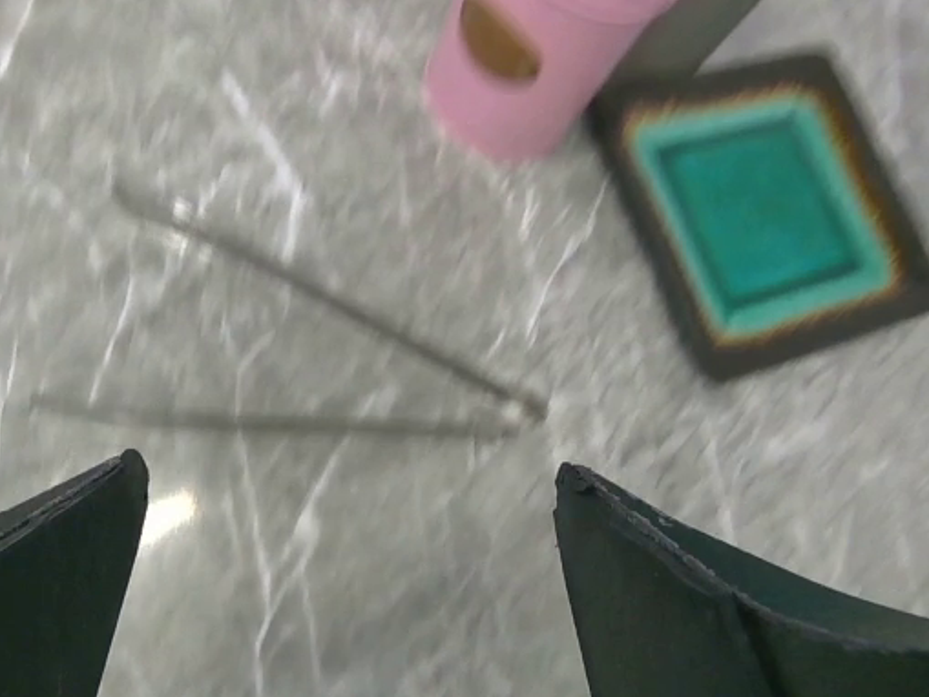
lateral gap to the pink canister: Right 86 millimetres
